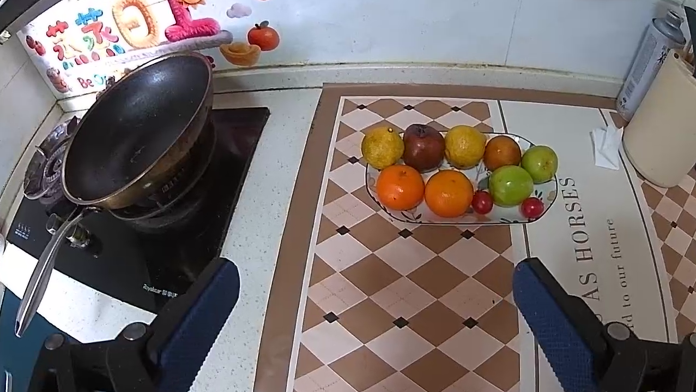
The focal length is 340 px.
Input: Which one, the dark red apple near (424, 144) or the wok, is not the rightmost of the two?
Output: the wok
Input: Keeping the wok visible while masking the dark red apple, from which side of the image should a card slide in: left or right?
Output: right
